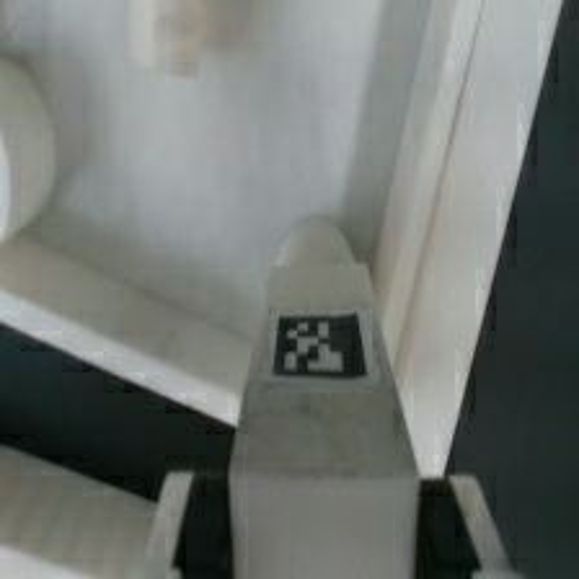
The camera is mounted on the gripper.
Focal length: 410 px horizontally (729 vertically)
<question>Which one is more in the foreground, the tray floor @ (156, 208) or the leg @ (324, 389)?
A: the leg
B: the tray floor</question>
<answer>A</answer>
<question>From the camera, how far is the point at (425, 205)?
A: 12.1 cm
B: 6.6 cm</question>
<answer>A</answer>
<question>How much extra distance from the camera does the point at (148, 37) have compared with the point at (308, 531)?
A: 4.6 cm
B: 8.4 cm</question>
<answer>A</answer>
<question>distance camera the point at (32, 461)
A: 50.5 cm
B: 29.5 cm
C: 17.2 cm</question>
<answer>C</answer>
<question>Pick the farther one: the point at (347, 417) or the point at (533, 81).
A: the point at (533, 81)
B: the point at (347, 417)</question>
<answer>A</answer>
